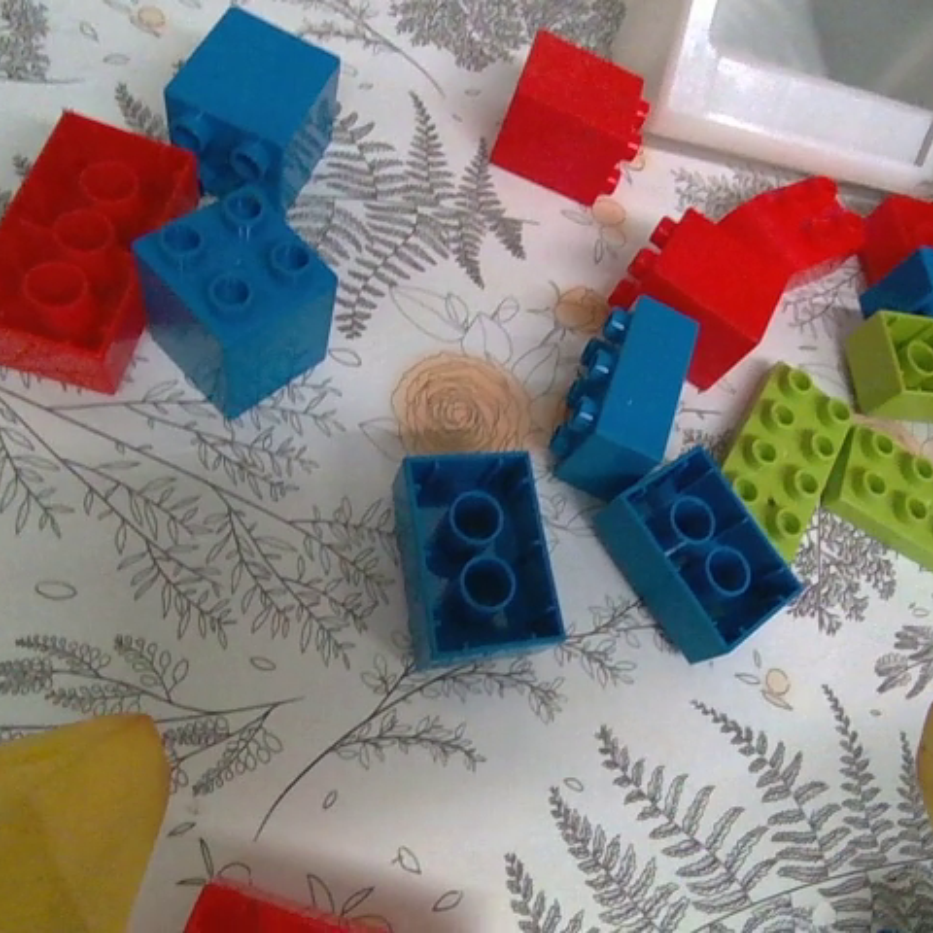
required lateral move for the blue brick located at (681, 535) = Right
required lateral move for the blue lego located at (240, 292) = Left
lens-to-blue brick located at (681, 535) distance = 19.6 centimetres
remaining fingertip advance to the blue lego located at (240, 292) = 9.5 centimetres
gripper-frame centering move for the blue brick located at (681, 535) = Right by 3.8 centimetres; down by 3.0 centimetres
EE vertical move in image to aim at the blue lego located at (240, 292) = Up
